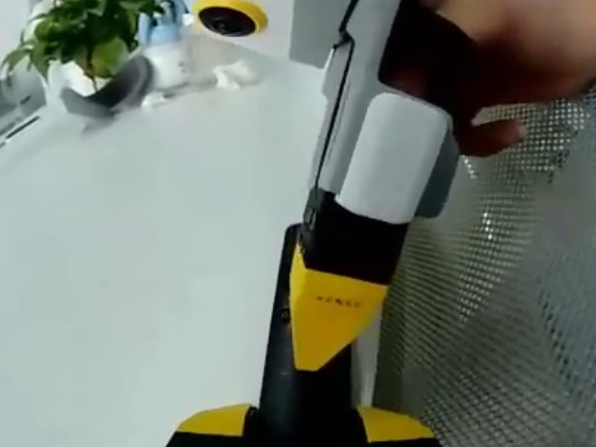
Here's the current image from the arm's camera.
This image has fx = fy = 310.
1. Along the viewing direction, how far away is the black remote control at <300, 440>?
8.6 cm.
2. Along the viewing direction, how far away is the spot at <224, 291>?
17.0 cm.
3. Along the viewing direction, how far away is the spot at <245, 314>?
15.8 cm.
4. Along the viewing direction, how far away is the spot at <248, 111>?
38.7 cm.
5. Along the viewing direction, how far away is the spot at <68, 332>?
14.5 cm.
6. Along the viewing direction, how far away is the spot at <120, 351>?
13.9 cm.
